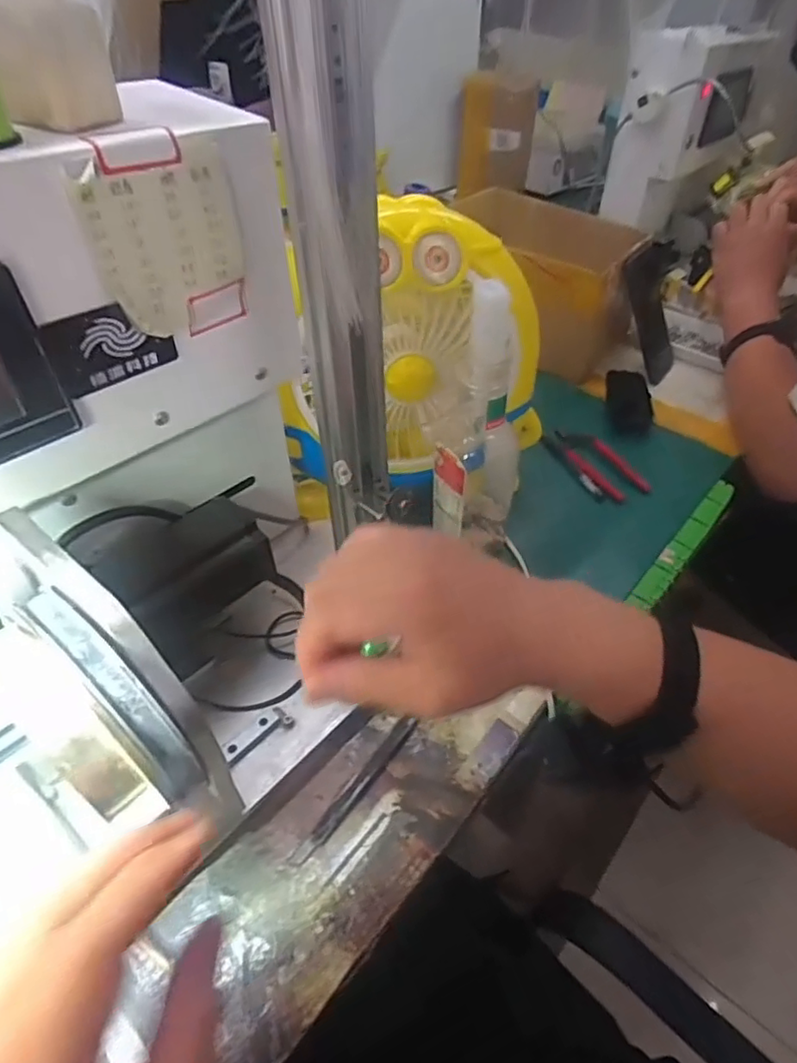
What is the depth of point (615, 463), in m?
0.661
